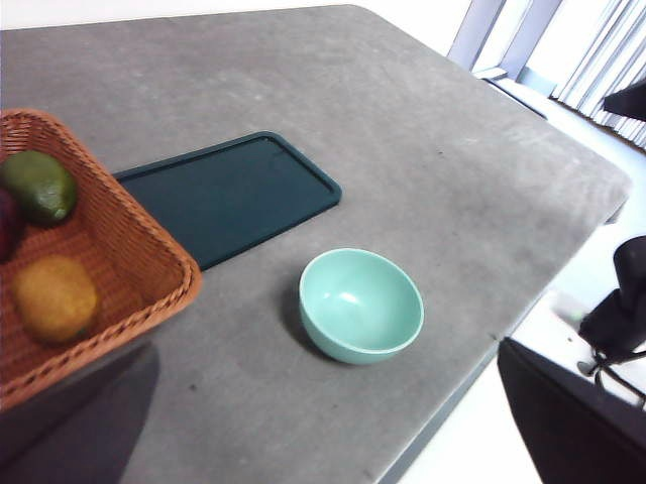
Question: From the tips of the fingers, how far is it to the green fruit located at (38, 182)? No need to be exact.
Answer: 40 cm

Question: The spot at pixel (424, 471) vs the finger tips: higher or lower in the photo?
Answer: lower

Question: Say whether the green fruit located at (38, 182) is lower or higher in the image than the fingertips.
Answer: higher

